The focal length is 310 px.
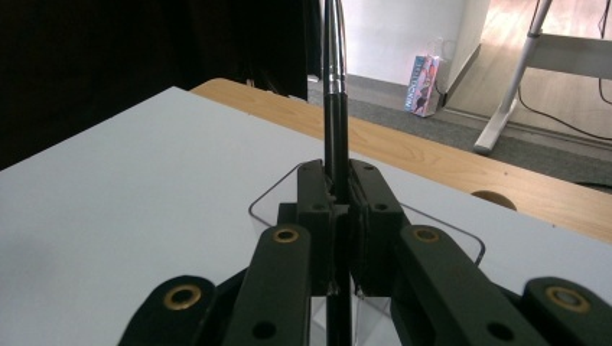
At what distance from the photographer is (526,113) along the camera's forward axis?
5.381 ft

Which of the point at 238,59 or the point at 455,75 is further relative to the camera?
the point at 455,75

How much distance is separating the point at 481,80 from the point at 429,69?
1.936 ft

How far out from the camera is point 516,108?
65.81 inches

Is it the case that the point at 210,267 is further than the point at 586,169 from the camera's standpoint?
No

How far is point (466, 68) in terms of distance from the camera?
6.547ft

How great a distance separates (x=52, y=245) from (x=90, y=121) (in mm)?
1002

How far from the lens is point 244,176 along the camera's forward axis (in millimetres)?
378

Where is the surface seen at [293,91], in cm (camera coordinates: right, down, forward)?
(-5.0, -37.7, 143.3)

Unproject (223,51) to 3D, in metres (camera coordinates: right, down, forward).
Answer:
(-0.360, -0.542, 1.378)

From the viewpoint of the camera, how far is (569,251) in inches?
10.79

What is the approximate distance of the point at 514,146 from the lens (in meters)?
1.469

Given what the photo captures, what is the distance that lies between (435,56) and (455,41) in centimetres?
11.5

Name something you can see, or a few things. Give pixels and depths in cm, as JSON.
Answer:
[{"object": "pen", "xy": [334, 108], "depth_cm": 11.2}]

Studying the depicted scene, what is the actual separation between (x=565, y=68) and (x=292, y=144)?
5.089 ft

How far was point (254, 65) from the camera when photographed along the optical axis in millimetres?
1453

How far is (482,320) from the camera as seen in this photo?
0.050m

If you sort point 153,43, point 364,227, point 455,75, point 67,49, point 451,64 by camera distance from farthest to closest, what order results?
point 455,75, point 451,64, point 153,43, point 67,49, point 364,227
